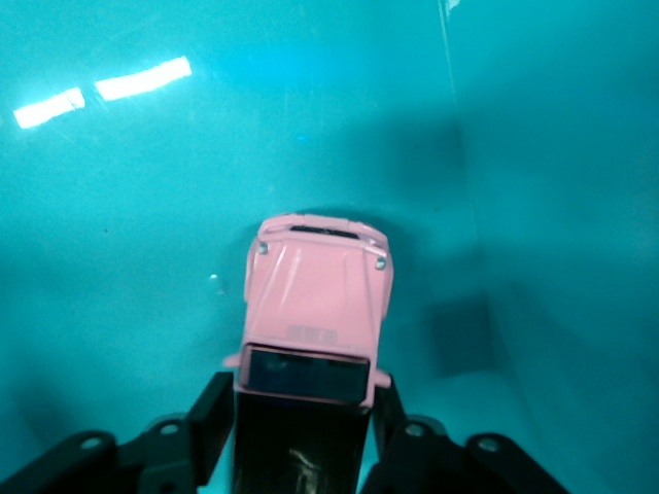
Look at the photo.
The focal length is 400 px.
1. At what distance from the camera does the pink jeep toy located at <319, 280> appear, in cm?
Close to 13.8 cm.
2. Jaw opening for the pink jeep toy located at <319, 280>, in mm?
Close to 48 mm.
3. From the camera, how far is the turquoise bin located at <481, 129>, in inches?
About 5.3 in.
